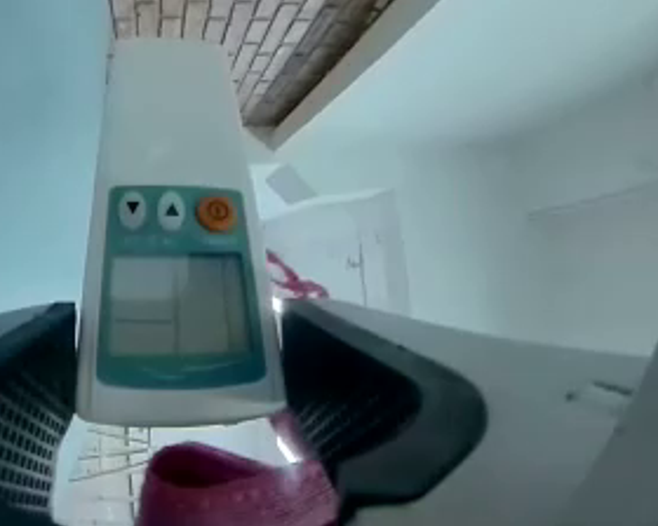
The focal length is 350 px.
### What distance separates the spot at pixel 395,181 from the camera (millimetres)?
1936 mm.

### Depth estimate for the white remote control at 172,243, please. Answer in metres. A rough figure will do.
0.09 m.

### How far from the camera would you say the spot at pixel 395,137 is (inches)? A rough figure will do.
66 in.

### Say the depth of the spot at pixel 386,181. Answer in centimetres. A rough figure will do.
190 cm.

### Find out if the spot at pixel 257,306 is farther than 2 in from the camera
Yes.

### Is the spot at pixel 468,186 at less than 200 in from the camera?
Yes.

